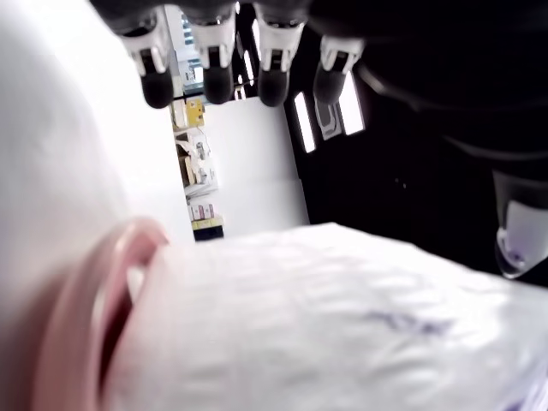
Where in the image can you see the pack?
(342, 326)

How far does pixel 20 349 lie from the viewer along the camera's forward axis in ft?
0.122

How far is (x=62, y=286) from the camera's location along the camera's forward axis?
0.059m
